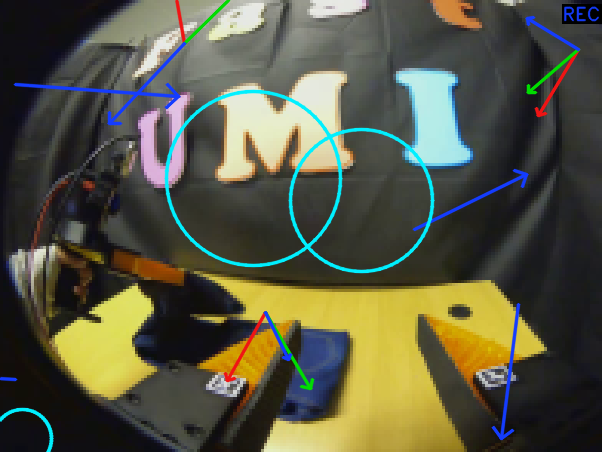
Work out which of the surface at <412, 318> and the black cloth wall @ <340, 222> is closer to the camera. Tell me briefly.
The surface at <412, 318> sits closer.
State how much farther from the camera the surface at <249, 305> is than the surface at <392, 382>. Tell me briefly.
Estimated 0.31 m.
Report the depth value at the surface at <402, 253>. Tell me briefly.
It's 0.55 m away.
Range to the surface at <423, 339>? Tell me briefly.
The depth is 0.12 m.
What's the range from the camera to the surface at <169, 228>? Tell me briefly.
It's 0.74 m away.
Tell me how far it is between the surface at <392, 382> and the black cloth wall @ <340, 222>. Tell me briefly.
I get 0.42 m.
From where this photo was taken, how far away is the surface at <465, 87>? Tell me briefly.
0.37 m.
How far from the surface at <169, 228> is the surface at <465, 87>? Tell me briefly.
1.02 m
